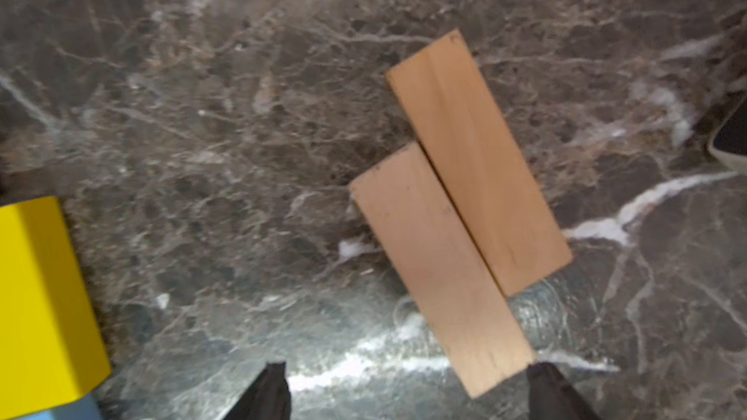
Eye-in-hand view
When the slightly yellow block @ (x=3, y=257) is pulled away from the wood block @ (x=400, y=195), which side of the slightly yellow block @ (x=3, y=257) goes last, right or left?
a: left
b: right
b

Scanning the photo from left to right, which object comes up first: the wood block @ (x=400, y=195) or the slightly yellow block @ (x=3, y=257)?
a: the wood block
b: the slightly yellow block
b

